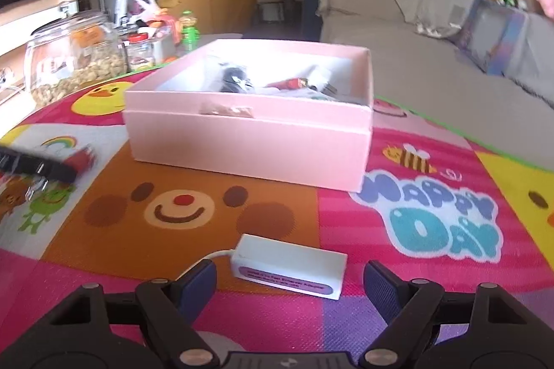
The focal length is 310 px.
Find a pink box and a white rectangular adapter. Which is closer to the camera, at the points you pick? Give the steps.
Pink box: at (299, 141), depth ≈ 21.3 cm
White rectangular adapter: at (309, 270), depth ≈ 15.3 cm
Depths: 15.3 < 21.3
Closer to the camera: white rectangular adapter
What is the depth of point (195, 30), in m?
1.237
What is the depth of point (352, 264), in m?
0.178
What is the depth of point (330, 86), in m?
0.346
